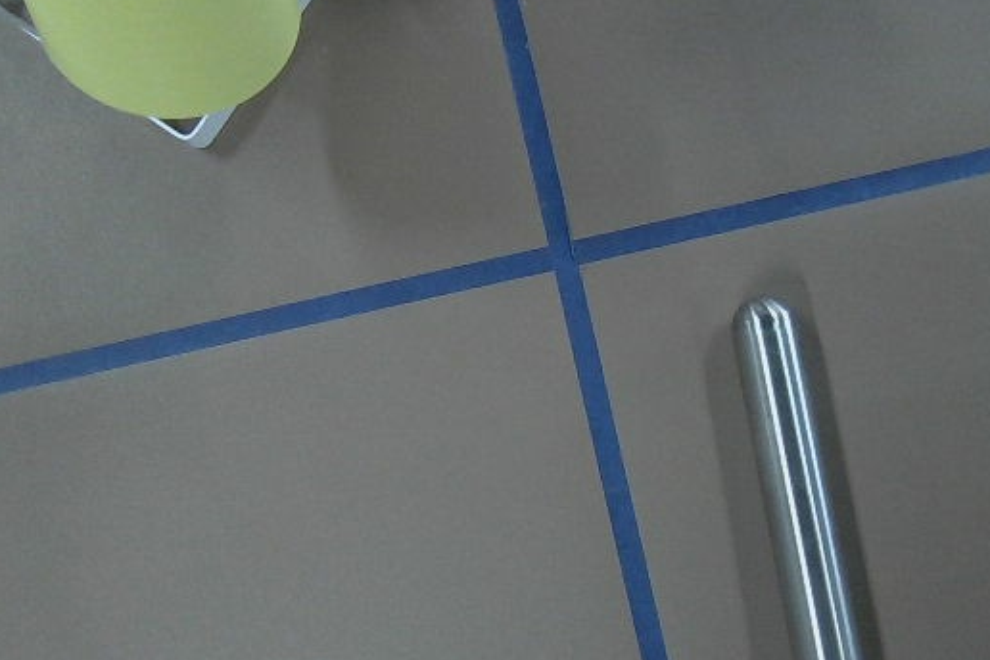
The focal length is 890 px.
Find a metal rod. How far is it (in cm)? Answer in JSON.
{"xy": [818, 616], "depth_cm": 32.9}
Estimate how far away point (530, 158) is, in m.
0.350
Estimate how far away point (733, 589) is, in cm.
34.6
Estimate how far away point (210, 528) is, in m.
0.346
